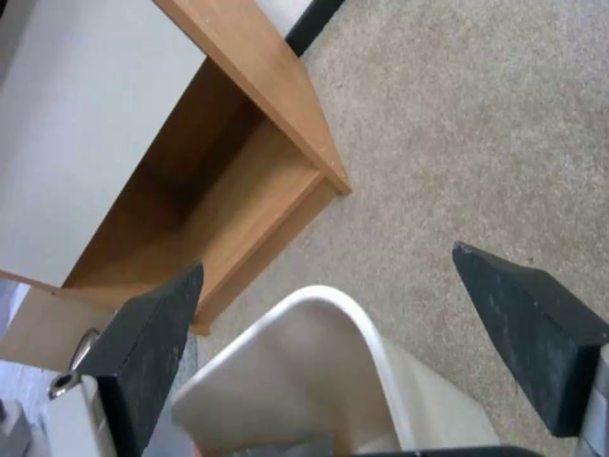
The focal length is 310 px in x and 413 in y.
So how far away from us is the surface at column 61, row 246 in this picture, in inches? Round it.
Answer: 17 inches
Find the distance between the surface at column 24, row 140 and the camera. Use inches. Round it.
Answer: 13 inches
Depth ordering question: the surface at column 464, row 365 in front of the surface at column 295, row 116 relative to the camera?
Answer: yes
